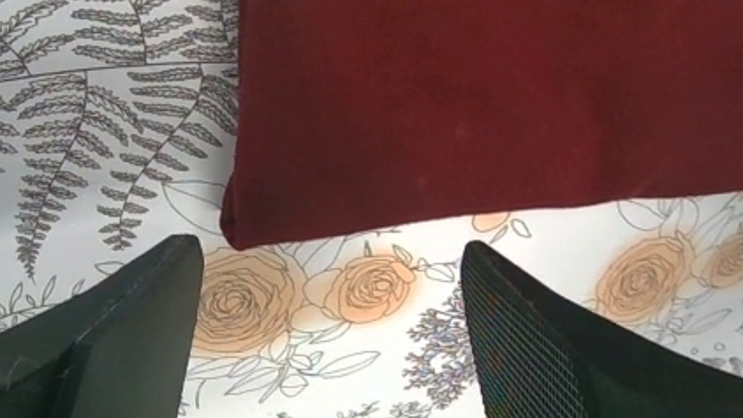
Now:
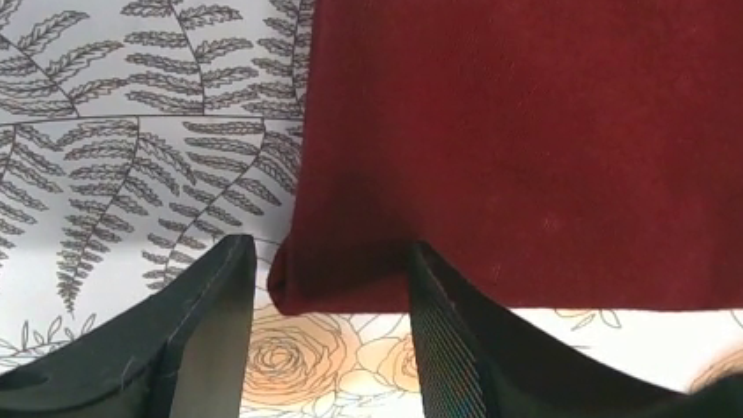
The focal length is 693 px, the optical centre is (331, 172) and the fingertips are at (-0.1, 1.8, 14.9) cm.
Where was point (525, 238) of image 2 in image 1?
[441, 149]
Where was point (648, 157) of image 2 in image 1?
[532, 62]
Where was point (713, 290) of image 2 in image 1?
[600, 182]
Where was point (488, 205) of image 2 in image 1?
[407, 121]
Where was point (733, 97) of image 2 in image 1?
[589, 8]
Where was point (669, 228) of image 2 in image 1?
[557, 126]
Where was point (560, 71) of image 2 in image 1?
out of view
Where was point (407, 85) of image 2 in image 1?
[324, 16]
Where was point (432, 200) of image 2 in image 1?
[356, 122]
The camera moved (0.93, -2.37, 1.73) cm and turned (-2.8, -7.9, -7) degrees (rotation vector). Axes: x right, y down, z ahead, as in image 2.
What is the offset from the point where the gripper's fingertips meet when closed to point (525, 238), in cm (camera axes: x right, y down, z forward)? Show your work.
Same point in image 1: (441, 149)
Lens distortion: small
With the camera's turn undone = (441, 149) rotated by (2.8, 7.9, 7) degrees = (546, 134)
Shift in y = 134 - 238 = -104 px
Pixels from centre = 134 - 172 = -38 px
Depth = (focal length * move down - pixels from centre * move ahead) / shift = (693 * (-2.37) - (-38) * 1.73) / (-104) = (-1642.41 - (-65.74)) / (-104) = -1576.67 / (-104) = 15.2 cm
Right of the camera = (x - centre x) * depth / focal length = (525 - 331) * 15.2 / 693 = 4.3 cm
Down from the camera = (y - centre y) * depth / focal length = (238 - 172) * 15.2 / 693 = 1.4 cm
From the fingertips = (right, down, depth) - fingertips = (4.3, 1.4, 15.2) - (-0.1, 1.8, 14.9) = (4.4, -0.4, 0.3) cm
Between the fingers? maybe
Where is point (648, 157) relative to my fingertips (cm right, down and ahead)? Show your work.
Same point in image 1: (532, 62)
Lens distortion: small
With the camera's turn undone = (532, 62) rotated by (2.8, 7.9, 7) degrees = (658, 53)
Shift in y = 53 - 157 = -104 px
Pixels from centre = 53 - 172 = -119 px
Depth = (focal length * move down - pixels from centre * move ahead) / shift = (693 * (-2.37) - (-119) * 1.73) / (-104) = (-1642.41 - (-205.87)) / (-104) = -1436.54 / (-104) = 13.8 cm
Right of the camera = (x - centre x) * depth / focal length = (648 - 331) * 13.8 / 693 = 6.3 cm
Down from the camera = (y - centre y) * depth / focal length = (157 - 172) * 13.8 / 693 = -0.3 cm
From the fingertips = (right, down, depth) - fingertips = (6.3, -0.3, 13.8) - (-0.1, 1.8, 14.9) = (6.4, -2.1, -1.1) cm
Between the fingers? no
